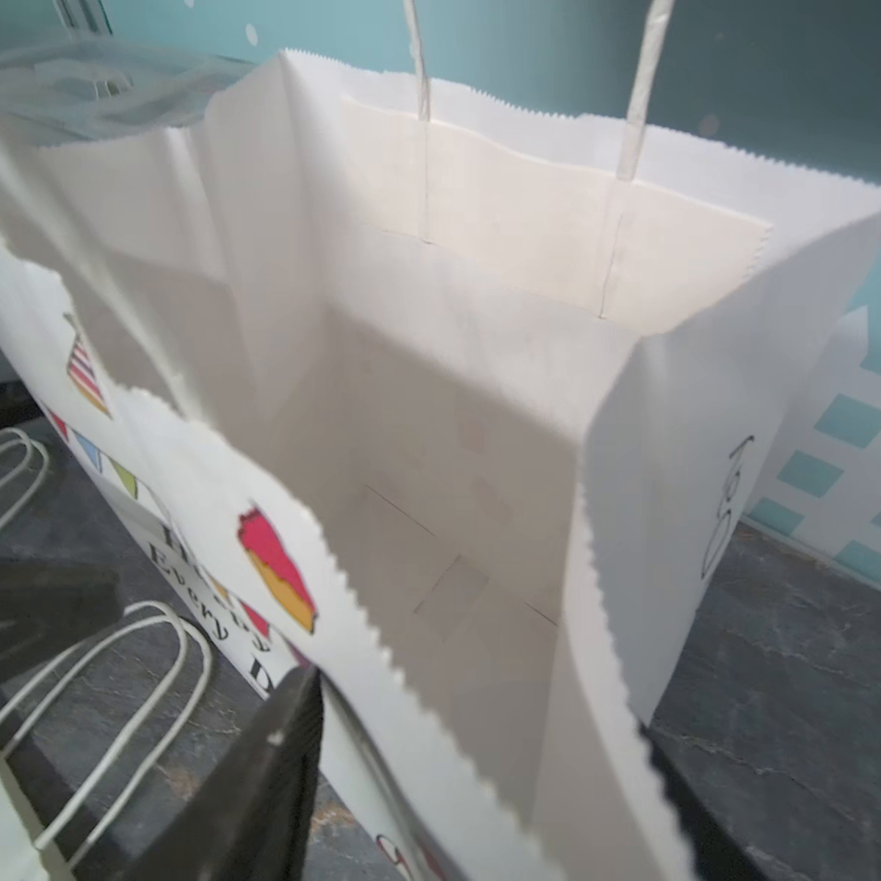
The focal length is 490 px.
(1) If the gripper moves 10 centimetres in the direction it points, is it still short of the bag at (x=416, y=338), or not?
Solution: Yes
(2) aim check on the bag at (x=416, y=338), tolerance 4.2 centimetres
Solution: Yes
